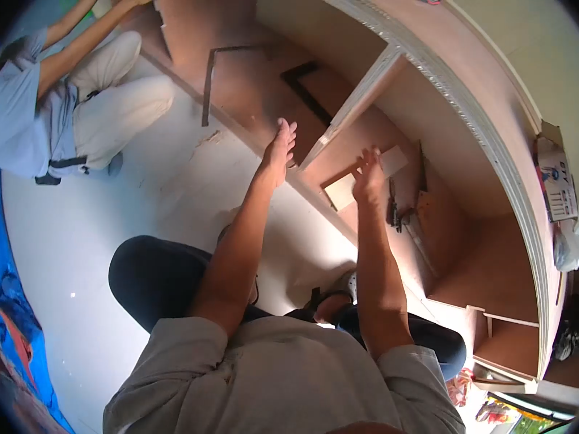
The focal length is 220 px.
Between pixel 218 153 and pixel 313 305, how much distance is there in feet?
2.009

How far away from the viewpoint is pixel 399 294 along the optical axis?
0.357 m

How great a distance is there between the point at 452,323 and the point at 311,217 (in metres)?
0.822

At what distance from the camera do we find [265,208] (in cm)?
43.2

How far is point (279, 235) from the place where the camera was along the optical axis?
0.754m

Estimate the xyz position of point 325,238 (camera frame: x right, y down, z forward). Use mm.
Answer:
(125, 76, 777)

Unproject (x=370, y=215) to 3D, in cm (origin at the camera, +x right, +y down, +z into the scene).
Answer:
(17.1, -0.3, 44.8)

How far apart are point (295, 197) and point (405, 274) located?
0.497 metres

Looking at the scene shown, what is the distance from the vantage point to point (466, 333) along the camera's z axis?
0.731m

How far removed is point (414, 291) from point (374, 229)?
48.6cm

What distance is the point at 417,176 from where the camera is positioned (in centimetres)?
72.2

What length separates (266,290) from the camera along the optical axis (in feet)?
2.357

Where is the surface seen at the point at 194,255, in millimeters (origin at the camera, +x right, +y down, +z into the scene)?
(-177, 71, 383)

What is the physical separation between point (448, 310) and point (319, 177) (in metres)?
0.805

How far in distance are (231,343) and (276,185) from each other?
314 mm

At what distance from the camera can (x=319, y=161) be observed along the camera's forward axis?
677 millimetres

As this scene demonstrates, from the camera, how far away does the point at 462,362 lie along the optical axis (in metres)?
0.307

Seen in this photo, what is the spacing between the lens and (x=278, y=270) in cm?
73.0
